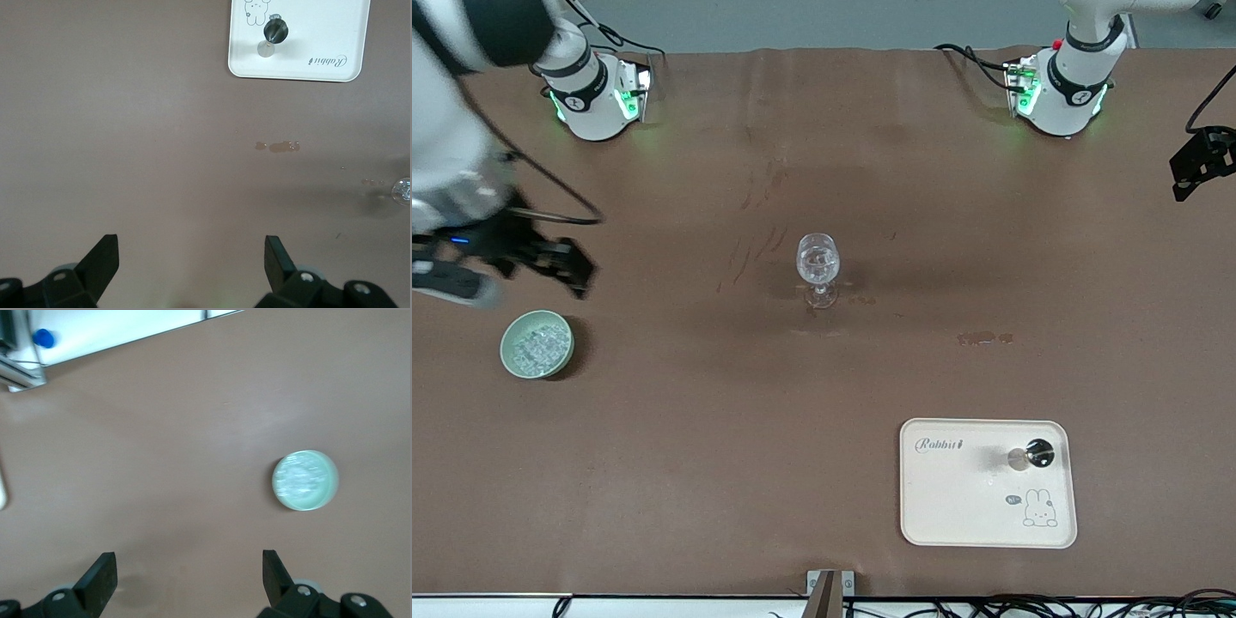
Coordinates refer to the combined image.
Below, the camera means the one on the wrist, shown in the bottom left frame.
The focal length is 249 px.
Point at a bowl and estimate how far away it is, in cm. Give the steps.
Location: (306, 480)
Opposite edges: (300, 451), (310, 510)
Apparent span = √((310 - 300)² + (510 - 451)²) = 60 px
Real span ≈ 13.5 cm
Depth = focal length · real span / apparent span = 249 · 13.5 / 60 = 56.0 cm
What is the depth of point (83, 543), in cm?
60.3
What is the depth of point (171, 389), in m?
0.594
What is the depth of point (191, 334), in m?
0.592
